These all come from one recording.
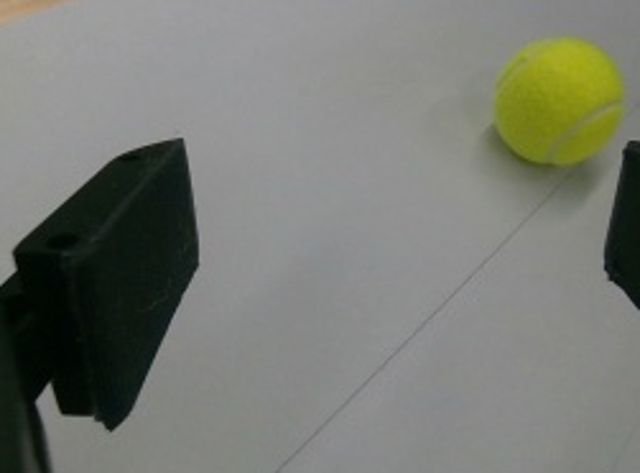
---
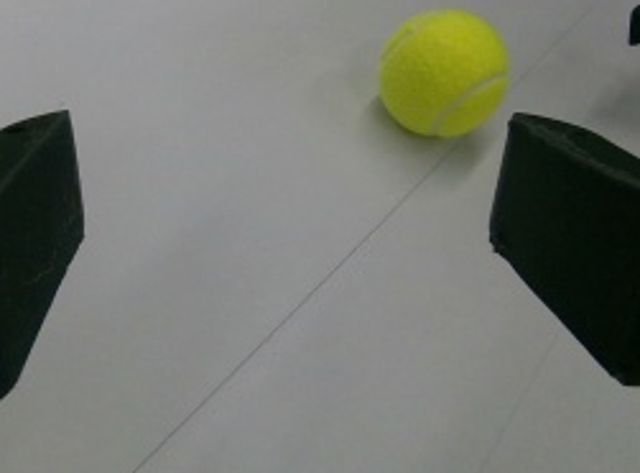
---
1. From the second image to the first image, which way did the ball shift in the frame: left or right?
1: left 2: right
2: right
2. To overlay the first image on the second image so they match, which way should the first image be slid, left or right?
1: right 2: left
2: left
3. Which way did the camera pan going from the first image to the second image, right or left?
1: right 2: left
1: right
